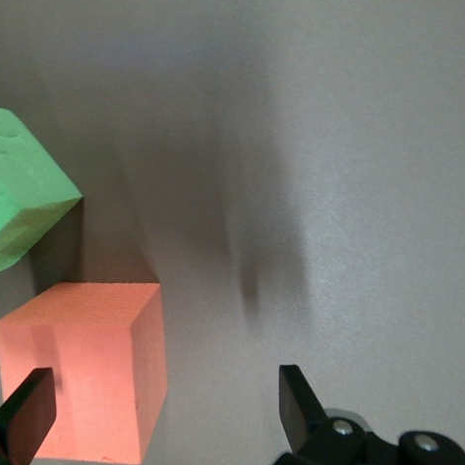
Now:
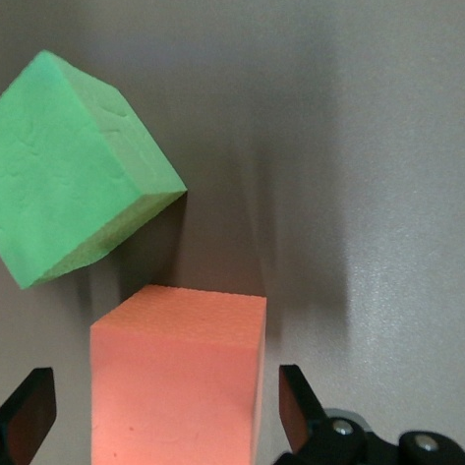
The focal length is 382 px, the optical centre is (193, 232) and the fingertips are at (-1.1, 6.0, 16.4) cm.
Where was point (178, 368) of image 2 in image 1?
[69, 350]
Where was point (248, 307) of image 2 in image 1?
[139, 293]
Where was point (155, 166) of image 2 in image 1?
[45, 179]
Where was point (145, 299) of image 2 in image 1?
[50, 295]
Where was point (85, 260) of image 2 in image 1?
out of view
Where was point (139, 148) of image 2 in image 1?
[27, 165]
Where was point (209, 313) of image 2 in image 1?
[103, 301]
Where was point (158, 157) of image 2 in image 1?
[51, 170]
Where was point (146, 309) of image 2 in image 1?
[49, 304]
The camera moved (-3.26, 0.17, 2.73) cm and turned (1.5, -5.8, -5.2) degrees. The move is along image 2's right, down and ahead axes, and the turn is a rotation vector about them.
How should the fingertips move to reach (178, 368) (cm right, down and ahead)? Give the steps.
Match in image 1: (69, 350)
Lens distortion: small
Without the rotation = (69, 350) rotated by (-1.5, 5.8, 5.2) degrees = (99, 348)
Shift in x = 99 - 178 = -79 px
Pixels from centre = 99 - 193 = -94 px
Depth = (focal length × move right - pixels from centre × move ahead) / shift = (382 × (-3.26) - (-94) × 2.73) / (-79) = (-1245.32 - (-256.62)) / (-79) = -988.7 / (-79) = 12.5 cm
Right of the camera = (x - centre x) × depth / focal length = (178 - 193) × 12.5 / 382 = -0.5 cm
Down from the camera = (y - centre y) × depth / focal length = (368 - 232) × 12.5 / 382 = 4.5 cm
Offset = (right, down, depth) - fingertips = (-0.5, 4.5, 12.5) - (-1.1, 6.0, 16.4) = (0.6, -1.5, -3.9) cm
Would the fingertips close on that exact spot? no
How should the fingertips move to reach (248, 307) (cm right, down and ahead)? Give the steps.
Match in image 1: (139, 293)
Lens distortion: small
Without the rotation = (139, 293) rotated by (-1.5, 5.8, 5.2) degrees = (172, 299)
Shift in x = 172 - 248 = -76 px
Pixels from centre = 172 - 193 = -21 px
Depth = (focal length × move right - pixels from centre × move ahead) / shift = (382 × (-3.26) - (-21) × 2.73) / (-76) = (-1245.32 - (-57.33)) / (-76) = -1187.99 / (-76) = 15.6 cm
Right of the camera = (x - centre x) × depth / focal length = (248 - 193) × 15.6 / 382 = 2.2 cm
Down from the camera = (y - centre y) × depth / focal length = (307 - 232) × 15.6 / 382 = 3.1 cm
Offset = (right, down, depth) - fingertips = (2.2, 3.1, 15.6) - (-1.1, 6.0, 16.4) = (3.3, -2.9, -0.8) cm
Would the fingertips close on that exact spot? no
